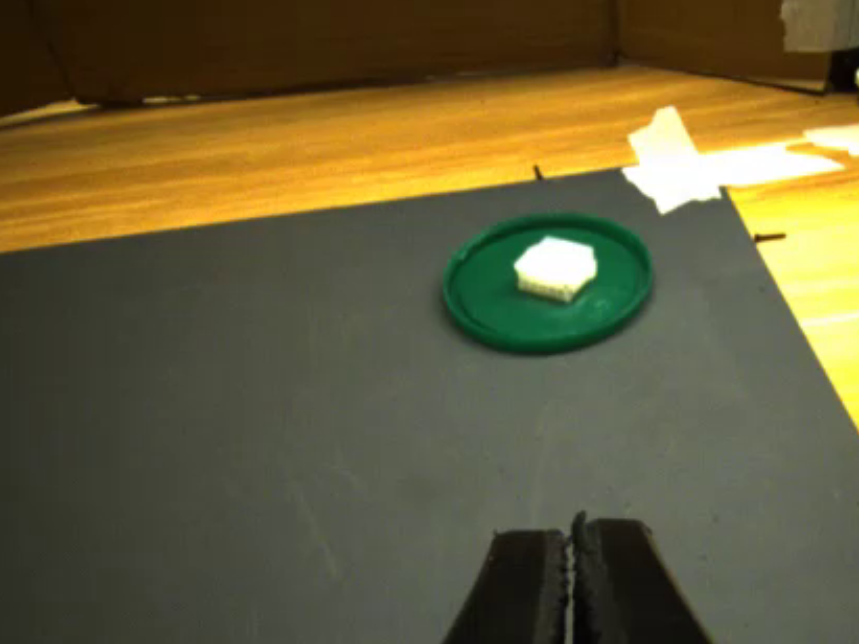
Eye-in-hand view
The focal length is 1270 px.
- Work out how far the terminal located at (554, 266) is from the lid located at (615, 283).
- I get 0.021 metres.
- Estimate the terminal's real width, not how big it looks in the image.
- About 0.027 metres, judging by the image.
- How far from the camera would you say the lid is?
- Looks like 0.421 metres.
